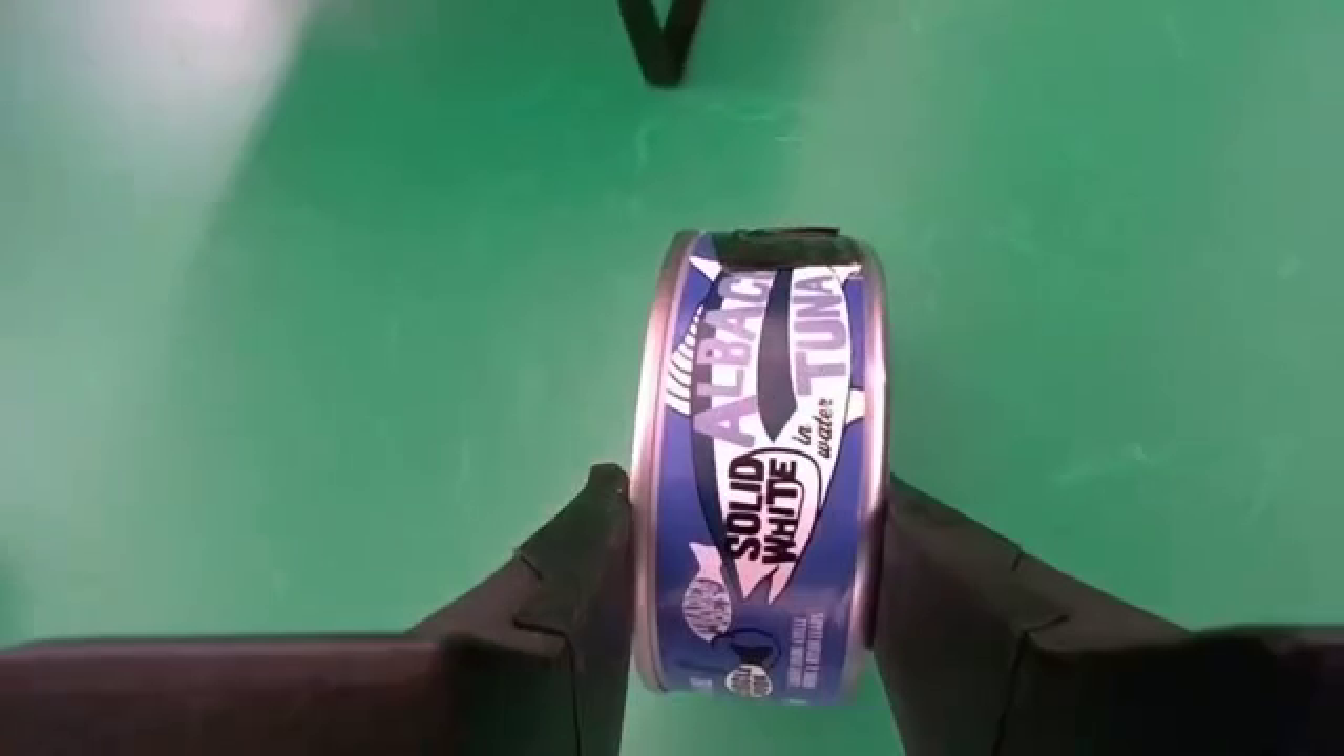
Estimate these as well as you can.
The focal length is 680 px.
<question>Planning a pinch grasp on the on-edge tuna can at (759, 469): how wide is it? Measure in inches.</question>
<answer>About 1.3 inches, judging by the image.</answer>
<question>Give me the longest visible dimension of the on-edge tuna can at (759, 469). Measure in inches.</question>
<answer>Looks like 2.8 inches.</answer>
<question>I want to know how far the on-edge tuna can at (759, 469) is from the camera. Measure in inches.</question>
<answer>3.6 inches from the camera.</answer>
